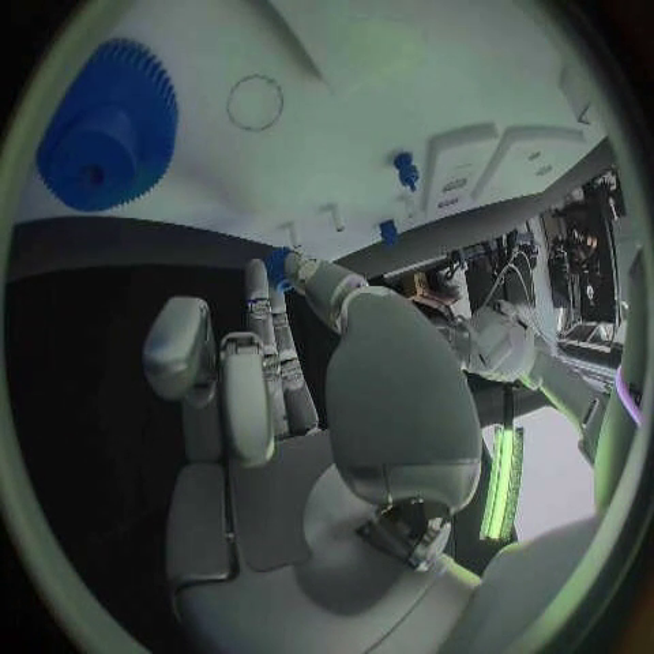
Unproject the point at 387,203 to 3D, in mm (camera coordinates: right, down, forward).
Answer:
(68, -103, 168)

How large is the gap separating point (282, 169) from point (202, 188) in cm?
5.0

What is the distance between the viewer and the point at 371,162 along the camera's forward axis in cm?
10.6

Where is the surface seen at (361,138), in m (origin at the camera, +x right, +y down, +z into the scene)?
(0.023, -0.087, 0.084)

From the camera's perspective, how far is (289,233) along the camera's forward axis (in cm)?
17.9

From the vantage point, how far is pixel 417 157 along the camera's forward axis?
0.337 ft

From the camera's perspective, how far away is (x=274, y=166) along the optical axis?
9.1cm

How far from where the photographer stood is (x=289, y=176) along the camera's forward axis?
103mm

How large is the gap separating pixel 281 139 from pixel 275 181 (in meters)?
0.031

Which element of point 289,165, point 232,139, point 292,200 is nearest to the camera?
point 232,139

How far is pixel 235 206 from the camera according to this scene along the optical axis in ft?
0.369

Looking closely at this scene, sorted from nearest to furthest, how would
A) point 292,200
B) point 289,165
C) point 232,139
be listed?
1. point 232,139
2. point 289,165
3. point 292,200

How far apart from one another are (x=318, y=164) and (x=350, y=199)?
58 millimetres

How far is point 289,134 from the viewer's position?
0.238ft

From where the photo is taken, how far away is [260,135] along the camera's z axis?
68 millimetres

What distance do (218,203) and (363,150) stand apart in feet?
0.323

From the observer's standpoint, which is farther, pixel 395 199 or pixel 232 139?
pixel 395 199

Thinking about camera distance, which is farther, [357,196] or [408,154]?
[357,196]

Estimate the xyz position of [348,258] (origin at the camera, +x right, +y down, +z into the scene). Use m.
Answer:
(0.050, -0.104, 0.335)

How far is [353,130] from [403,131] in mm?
32

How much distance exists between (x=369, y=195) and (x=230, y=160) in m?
0.119

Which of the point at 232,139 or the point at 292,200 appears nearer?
the point at 232,139

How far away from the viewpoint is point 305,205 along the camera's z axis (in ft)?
0.458
